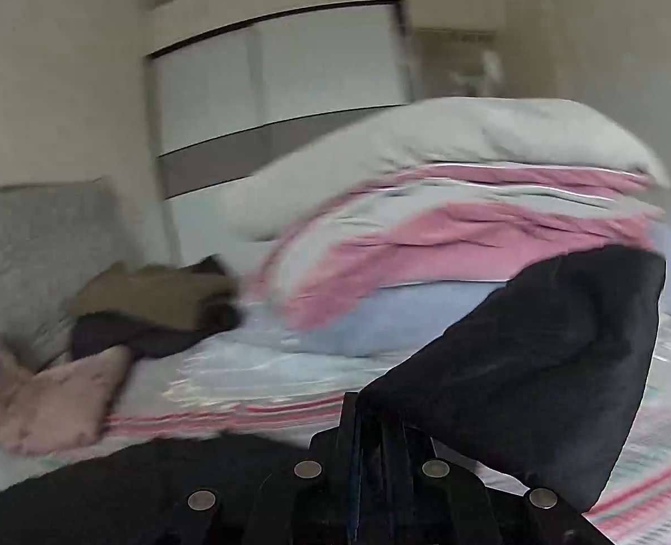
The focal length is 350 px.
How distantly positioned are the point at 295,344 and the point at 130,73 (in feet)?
7.660

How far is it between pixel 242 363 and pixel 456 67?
2515 millimetres

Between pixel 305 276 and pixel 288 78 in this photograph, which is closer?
pixel 305 276

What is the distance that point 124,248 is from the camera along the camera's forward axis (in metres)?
1.575

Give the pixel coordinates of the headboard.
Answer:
[6,255]

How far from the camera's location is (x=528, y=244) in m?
0.535

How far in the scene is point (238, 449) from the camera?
445 millimetres

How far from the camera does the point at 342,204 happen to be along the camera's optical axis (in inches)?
23.83

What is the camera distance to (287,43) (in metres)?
1.949

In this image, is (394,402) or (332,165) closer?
(394,402)

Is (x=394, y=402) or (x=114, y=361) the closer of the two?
(x=394, y=402)

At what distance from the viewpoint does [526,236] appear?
1.741ft

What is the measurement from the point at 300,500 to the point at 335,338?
0.589m

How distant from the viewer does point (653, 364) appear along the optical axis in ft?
1.357

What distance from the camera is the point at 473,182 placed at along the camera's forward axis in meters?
0.540

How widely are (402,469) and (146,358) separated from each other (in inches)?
36.77

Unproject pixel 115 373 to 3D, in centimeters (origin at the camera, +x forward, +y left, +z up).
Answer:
(68.3, 53.9, -22.4)

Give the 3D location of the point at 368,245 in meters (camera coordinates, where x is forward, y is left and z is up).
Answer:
(0.590, -0.055, 0.046)
